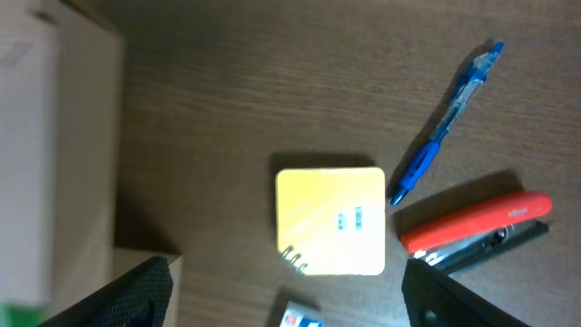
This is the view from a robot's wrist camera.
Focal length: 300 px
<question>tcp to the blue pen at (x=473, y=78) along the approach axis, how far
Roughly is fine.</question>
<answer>approx. 15 cm</answer>
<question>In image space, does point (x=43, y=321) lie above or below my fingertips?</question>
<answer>below</answer>
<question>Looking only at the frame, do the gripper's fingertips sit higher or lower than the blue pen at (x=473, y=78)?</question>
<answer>lower</answer>
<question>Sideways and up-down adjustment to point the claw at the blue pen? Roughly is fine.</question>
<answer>right 14 cm, then up 4 cm</answer>
